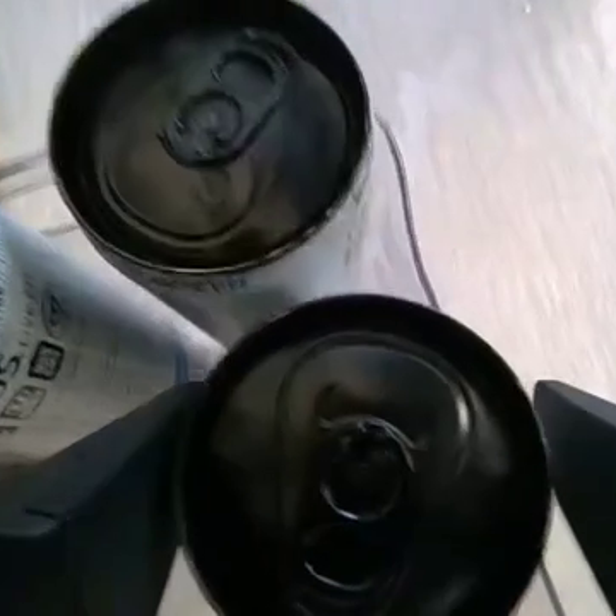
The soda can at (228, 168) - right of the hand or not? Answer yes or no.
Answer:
no
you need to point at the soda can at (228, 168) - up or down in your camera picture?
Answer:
up
